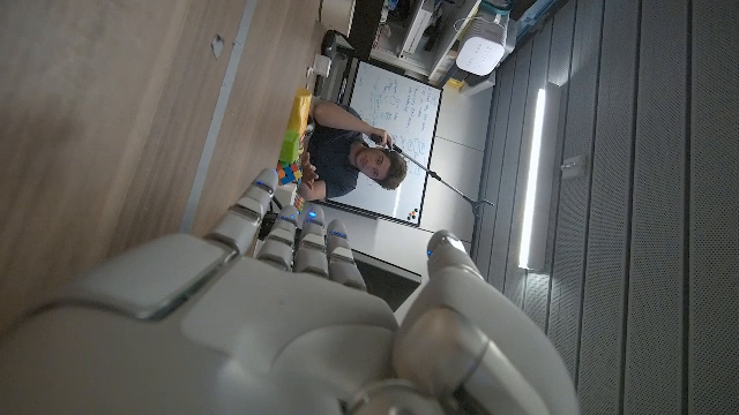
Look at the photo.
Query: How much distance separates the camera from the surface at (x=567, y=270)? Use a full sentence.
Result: Along the camera's viewing axis, the surface at (x=567, y=270) is 4.9 ft out.
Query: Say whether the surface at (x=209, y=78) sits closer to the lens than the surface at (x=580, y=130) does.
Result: yep
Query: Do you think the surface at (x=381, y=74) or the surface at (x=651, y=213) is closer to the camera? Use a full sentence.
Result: Checking the surface at (x=381, y=74) against the surface at (x=651, y=213), the one with less depth is the surface at (x=651, y=213).
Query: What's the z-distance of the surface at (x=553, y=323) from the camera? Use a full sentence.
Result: The z-distance from the camera to the surface at (x=553, y=323) is 4.9 ft.
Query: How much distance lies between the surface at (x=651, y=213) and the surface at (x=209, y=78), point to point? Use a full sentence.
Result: The segment joining the surface at (x=651, y=213) and the surface at (x=209, y=78) has a length of 5.7 ft.
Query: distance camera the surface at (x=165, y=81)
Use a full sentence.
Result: From the lens, the surface at (x=165, y=81) is about 0.5 ft away.
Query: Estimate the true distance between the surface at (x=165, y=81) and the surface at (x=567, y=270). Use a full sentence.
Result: The 3D distance between the surface at (x=165, y=81) and the surface at (x=567, y=270) comes to 6.3 ft.
